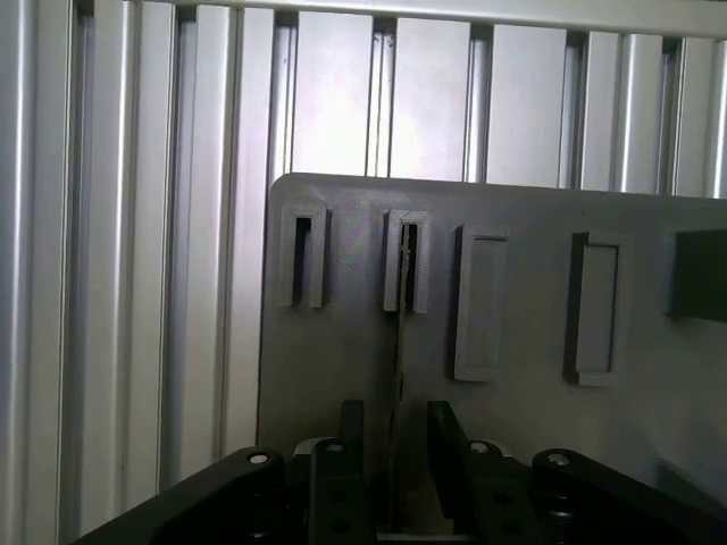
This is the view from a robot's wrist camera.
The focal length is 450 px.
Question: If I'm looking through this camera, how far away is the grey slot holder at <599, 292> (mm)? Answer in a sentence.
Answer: The camera is separated from the grey slot holder at <599, 292> by 170 millimetres.

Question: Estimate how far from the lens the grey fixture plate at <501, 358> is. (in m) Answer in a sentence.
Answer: From where the picture was taken, the grey fixture plate at <501, 358> is about 0.176 metres away.

